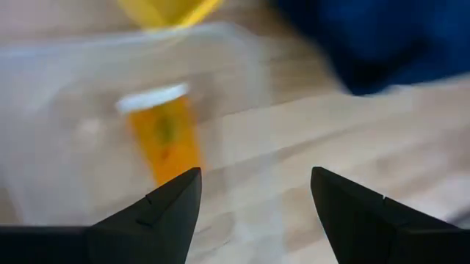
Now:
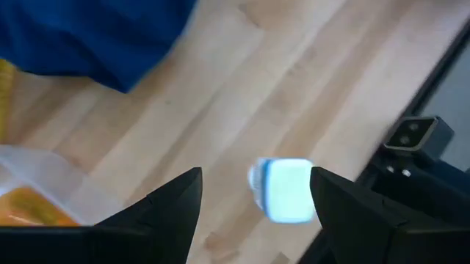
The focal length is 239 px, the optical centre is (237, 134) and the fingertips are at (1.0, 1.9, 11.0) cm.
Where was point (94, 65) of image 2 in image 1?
[393, 61]
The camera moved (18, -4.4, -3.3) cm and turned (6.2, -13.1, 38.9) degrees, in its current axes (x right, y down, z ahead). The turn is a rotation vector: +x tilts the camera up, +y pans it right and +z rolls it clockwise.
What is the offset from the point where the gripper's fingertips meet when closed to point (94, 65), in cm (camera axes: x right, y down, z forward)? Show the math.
Match in image 1: (393, 61)
Lens distortion: small
Without the rotation = (393, 61) rotated by (-6.2, 13.1, -38.9) degrees = (382, -30)
Shift in x = 382 - 94 = 288 px
Pixels from centre = 382 - 237 = 145 px
Depth = (focal length · move right - pixels from centre · move ahead) / shift = (239 · 18 - 145 · (-3.3)) / 288 = (4302 - (-478.5)) / 288 = 4780.5 / 288 = 16.6 cm
Right of the camera = (x - centre x) · depth / focal length = (94 - 237) · 16.6 / 239 = -9.9 cm
Down from the camera = (y - centre y) · depth / focal length = (65 - 134) · 16.6 / 239 = -4.8 cm
From the fingertips = (right, down, depth) - fingertips = (-9.9, -4.8, 16.6) - (1.0, 1.9, 11.0) = (-10.9, -6.7, 5.6) cm
Is that point where the fingertips would close? no
